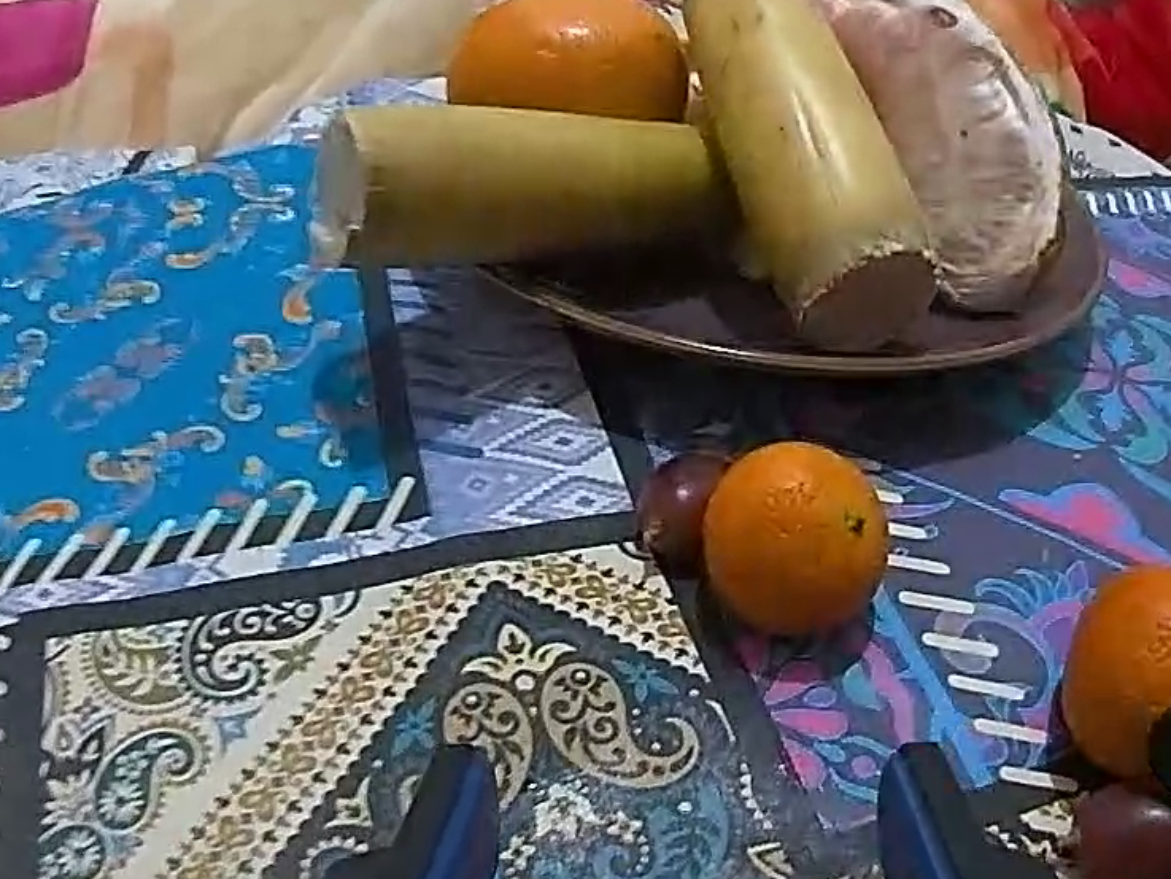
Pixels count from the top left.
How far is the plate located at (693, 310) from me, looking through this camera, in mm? Maybe 228 mm.
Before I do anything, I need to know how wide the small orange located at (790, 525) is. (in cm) Somewhere near 3.1 cm.
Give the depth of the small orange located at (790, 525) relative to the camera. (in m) I'd estimate 0.158 m.
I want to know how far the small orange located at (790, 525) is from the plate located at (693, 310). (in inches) approx 3.4 in
